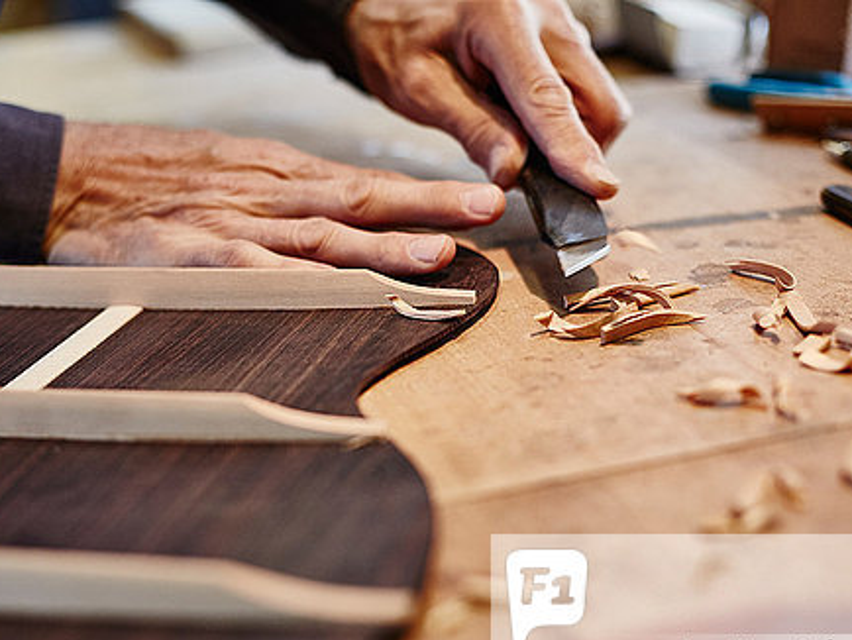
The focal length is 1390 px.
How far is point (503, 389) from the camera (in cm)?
50.7
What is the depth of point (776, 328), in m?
0.53
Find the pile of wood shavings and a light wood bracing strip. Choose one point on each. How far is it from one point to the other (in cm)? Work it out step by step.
Pile of wood shavings: pixel (619, 311), depth ≈ 54.5 cm
Light wood bracing strip: pixel (148, 289), depth ≈ 57.1 cm
Difference across the image ≈ 18.9 cm
Depth difference = 57.1 − 54.5 = 2.6 cm
Total distance = √(difference across the image² + depth difference²) = √(18.9² + 2.6²) = 19.1 cm
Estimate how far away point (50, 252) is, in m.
0.63
